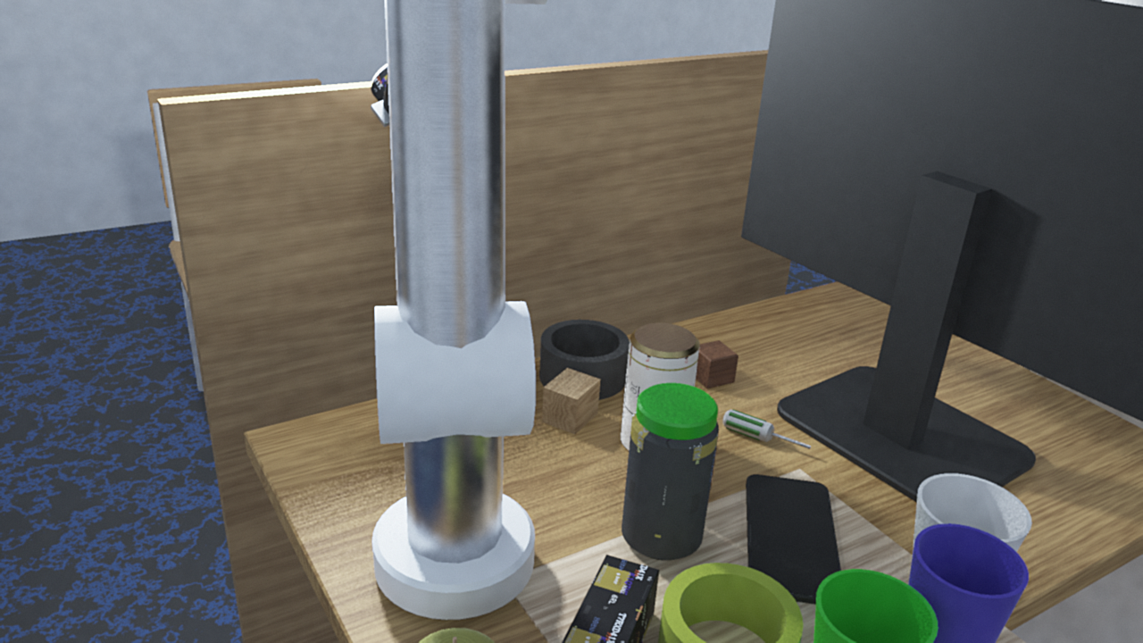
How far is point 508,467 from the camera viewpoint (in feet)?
2.886

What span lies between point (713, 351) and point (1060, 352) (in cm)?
34.9

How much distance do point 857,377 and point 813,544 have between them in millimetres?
310

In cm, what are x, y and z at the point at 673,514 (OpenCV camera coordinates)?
(8.2, 15.6, 74.3)

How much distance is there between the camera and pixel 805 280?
3.508 m

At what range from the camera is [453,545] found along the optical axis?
699 millimetres

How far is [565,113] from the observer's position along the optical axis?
1.109m

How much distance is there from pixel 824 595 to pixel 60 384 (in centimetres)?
256.4

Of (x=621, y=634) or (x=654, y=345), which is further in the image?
(x=654, y=345)

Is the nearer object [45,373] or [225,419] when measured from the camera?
[225,419]

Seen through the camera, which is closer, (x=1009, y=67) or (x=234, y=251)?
(x=1009, y=67)

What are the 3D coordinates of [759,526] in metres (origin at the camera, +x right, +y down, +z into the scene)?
(0.164, 0.179, 0.806)

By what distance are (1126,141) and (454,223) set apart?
0.525 m

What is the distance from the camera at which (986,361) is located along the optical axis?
1.116 metres

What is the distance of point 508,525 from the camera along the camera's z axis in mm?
749

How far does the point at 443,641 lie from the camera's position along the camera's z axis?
59.7 cm

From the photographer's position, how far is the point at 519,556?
2.354 feet
